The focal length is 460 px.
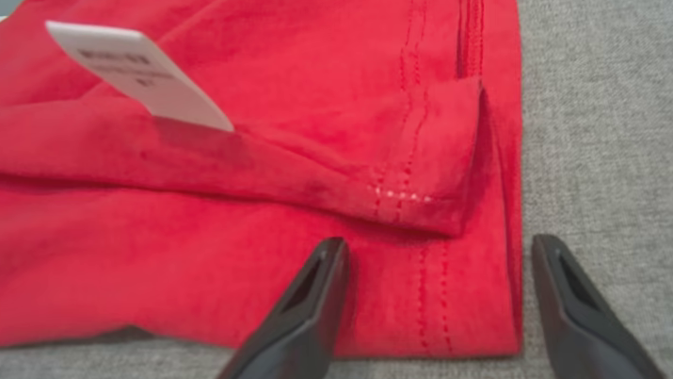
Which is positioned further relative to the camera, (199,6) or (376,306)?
(199,6)

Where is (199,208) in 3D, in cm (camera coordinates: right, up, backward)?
(-3.5, -0.5, -12.9)

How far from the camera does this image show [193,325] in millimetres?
108

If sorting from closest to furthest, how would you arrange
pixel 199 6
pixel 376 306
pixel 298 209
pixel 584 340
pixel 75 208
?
pixel 584 340
pixel 376 306
pixel 298 209
pixel 75 208
pixel 199 6

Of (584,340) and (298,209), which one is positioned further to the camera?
(298,209)

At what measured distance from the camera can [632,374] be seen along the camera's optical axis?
60mm

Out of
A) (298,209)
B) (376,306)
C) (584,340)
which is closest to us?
(584,340)

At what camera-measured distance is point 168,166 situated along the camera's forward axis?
0.133 metres

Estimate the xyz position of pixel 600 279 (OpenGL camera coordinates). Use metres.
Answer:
(0.052, -0.018, -0.083)

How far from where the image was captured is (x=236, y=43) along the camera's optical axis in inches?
6.50

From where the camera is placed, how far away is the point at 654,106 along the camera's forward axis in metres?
0.103

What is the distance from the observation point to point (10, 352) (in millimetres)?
127

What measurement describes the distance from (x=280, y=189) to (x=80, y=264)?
56 millimetres

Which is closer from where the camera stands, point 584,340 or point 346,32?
point 584,340

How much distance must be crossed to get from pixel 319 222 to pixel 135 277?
0.047m

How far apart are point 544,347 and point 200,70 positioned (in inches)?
5.42

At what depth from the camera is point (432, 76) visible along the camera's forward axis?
12.8cm

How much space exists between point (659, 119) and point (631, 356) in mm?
67

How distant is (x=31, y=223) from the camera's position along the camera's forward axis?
0.139 m

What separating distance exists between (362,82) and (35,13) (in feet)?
0.714

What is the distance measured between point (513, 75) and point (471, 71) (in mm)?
13

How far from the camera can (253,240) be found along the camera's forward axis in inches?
4.55

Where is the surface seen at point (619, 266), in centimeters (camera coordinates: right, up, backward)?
(5.6, -1.5, -8.4)
